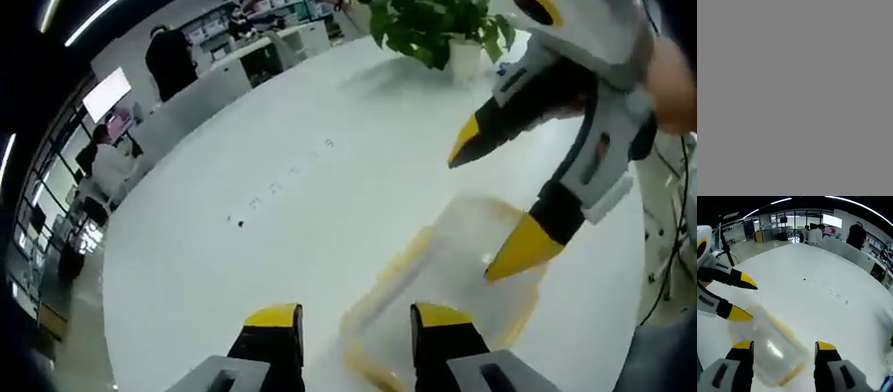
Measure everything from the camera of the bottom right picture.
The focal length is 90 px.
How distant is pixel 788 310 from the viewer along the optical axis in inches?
10.80

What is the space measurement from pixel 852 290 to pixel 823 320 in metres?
0.257

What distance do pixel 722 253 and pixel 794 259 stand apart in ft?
1.892

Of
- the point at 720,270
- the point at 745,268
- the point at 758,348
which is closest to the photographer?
the point at 720,270

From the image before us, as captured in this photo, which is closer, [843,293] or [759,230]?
[843,293]

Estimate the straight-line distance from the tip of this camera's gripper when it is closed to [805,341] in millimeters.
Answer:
112

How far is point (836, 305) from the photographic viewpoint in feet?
0.982

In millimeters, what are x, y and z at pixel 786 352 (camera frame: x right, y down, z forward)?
(-18, 152, 183)

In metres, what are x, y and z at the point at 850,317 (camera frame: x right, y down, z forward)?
(0.213, 0.081, 0.265)

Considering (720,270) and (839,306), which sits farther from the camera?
(839,306)

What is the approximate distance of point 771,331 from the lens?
22.1 cm

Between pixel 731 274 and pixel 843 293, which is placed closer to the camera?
pixel 731 274

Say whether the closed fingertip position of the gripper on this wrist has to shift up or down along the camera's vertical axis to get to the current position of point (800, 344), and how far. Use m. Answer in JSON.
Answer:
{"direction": "down", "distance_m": 0.070}

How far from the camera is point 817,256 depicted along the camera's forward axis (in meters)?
0.630

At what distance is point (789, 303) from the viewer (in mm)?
296

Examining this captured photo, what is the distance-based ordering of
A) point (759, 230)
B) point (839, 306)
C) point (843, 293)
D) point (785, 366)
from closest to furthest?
1. point (785, 366)
2. point (839, 306)
3. point (843, 293)
4. point (759, 230)

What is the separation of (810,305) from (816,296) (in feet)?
0.158

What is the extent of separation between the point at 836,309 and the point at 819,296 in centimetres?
8.4

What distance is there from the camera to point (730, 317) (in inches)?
3.82

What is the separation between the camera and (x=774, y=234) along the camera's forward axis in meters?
3.959

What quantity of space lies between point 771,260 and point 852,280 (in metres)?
0.531

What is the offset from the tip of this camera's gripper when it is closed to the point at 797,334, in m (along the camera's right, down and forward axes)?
(0.014, 0.049, 0.097)

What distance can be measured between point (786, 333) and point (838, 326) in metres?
0.170

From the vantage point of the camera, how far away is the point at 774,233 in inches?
153.83

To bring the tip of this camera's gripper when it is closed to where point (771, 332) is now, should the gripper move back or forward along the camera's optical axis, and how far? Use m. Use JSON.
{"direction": "forward", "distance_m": 0.096}

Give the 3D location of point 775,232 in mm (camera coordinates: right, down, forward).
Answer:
(-983, -3583, 3921)

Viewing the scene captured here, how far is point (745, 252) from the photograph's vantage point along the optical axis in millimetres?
2948
